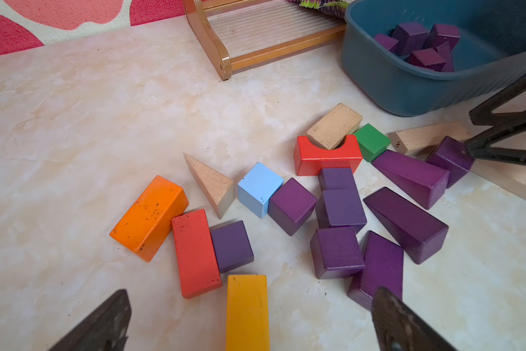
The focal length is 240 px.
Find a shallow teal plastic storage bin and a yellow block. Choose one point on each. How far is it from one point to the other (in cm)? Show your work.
Shallow teal plastic storage bin: pixel (514, 30), depth ≈ 30.5 cm
Yellow block: pixel (248, 345), depth ≈ 15.5 cm
Offset across the image ≈ 43.3 cm
Depth offset = 30.5 − 15.5 = 15.0 cm
Distance = √(offset across the image² + depth offset²) = √(43.3² + 15.0²) = 45.8 cm
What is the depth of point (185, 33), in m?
0.40
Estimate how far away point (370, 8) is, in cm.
31.0
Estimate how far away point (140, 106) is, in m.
0.31
